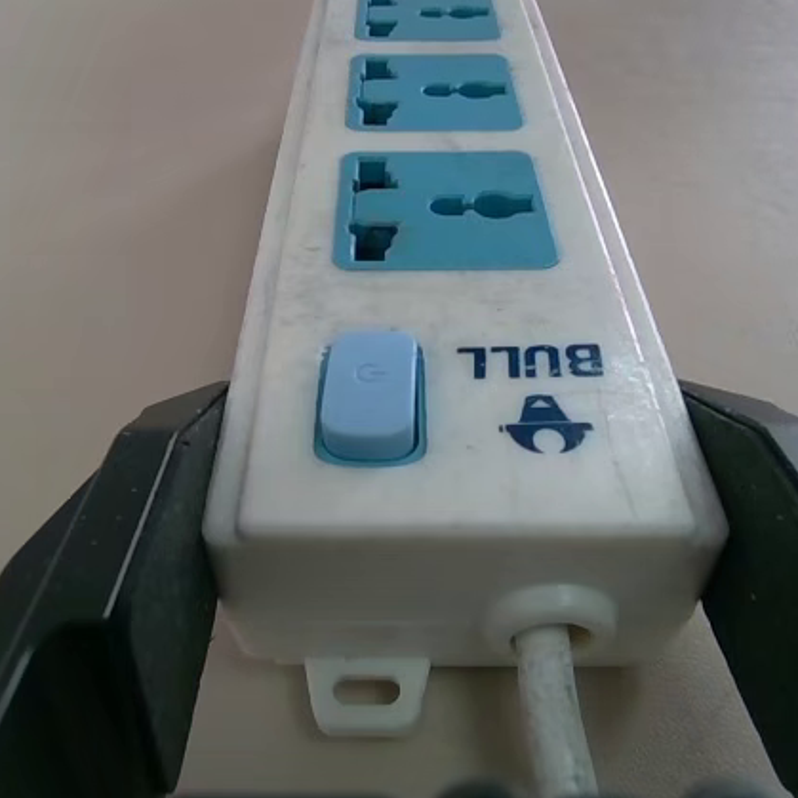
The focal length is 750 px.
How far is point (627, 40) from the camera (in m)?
0.227
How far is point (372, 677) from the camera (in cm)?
9.4
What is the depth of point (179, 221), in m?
0.182
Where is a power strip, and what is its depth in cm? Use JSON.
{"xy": [458, 469], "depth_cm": 8.3}
